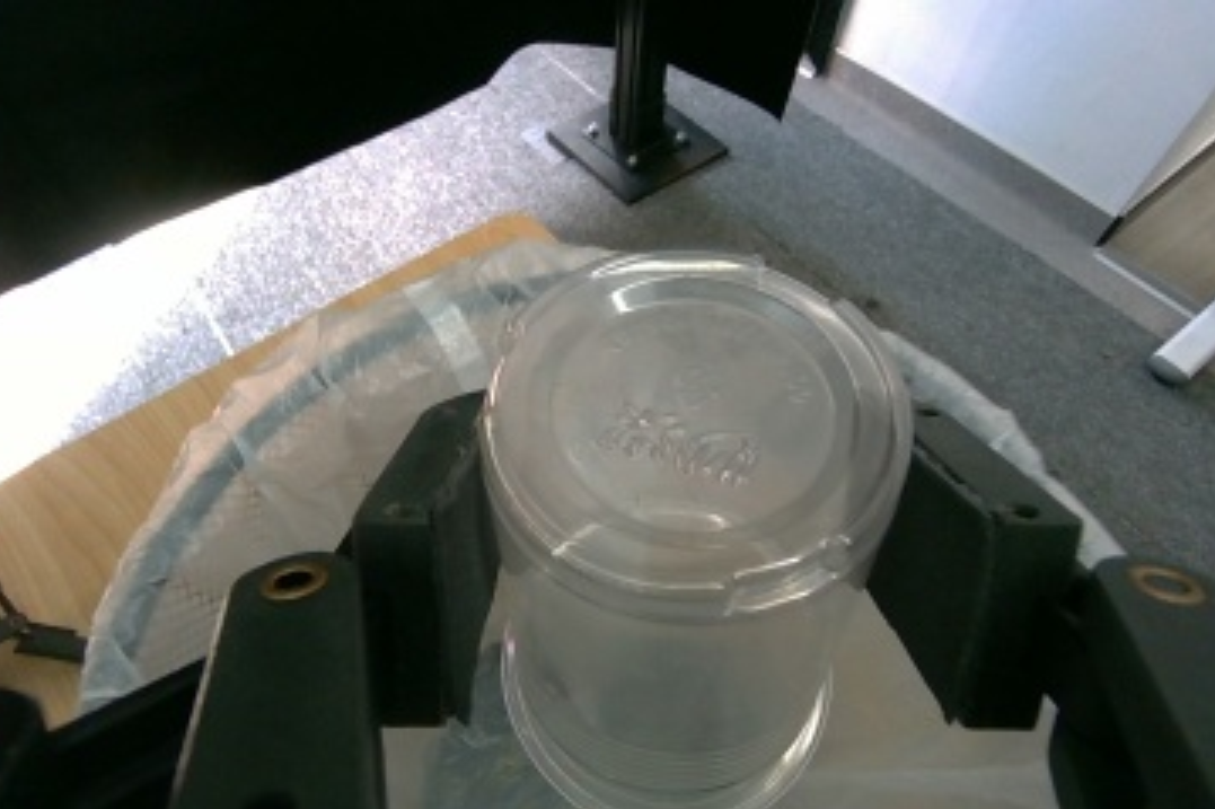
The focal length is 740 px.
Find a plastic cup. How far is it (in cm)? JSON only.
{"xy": [695, 441], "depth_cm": 8.6}
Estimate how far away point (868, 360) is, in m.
0.091
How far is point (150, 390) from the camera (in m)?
1.290
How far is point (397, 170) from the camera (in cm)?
162.3
